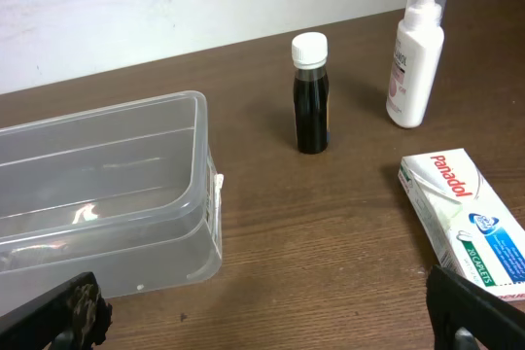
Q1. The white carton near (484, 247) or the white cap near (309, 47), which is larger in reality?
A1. The white carton

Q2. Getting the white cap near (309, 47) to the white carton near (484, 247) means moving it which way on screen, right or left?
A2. Right

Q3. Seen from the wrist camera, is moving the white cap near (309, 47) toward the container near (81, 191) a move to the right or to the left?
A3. Left

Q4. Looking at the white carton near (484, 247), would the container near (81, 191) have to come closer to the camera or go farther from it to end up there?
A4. Closer

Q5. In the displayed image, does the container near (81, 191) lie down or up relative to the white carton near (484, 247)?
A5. Up

